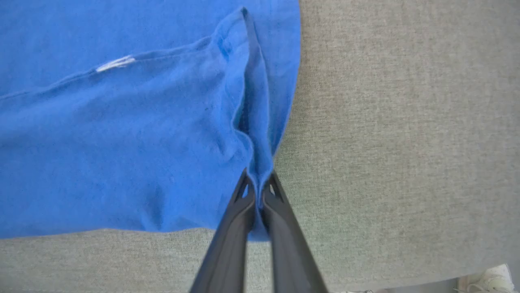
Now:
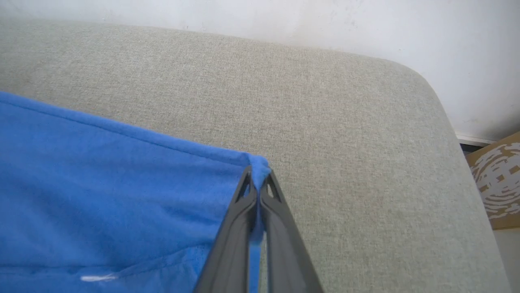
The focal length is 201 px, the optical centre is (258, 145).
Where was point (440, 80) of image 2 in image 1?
out of view
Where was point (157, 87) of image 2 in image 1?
out of view
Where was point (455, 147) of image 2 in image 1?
out of view
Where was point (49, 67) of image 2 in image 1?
out of view
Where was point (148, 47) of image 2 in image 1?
out of view
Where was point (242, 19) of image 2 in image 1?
out of view
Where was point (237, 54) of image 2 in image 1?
out of view
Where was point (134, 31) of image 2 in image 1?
out of view
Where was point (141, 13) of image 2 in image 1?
out of view
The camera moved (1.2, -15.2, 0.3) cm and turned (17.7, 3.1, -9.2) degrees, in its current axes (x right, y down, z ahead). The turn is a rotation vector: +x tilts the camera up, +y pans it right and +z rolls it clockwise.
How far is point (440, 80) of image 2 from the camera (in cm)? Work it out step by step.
In image 1: out of view, so can't triangulate
Depth by eye ≈ 45.9 cm
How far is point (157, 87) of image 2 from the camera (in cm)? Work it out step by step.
In image 1: out of view, so can't triangulate
Depth by eye ≈ 22.5 cm
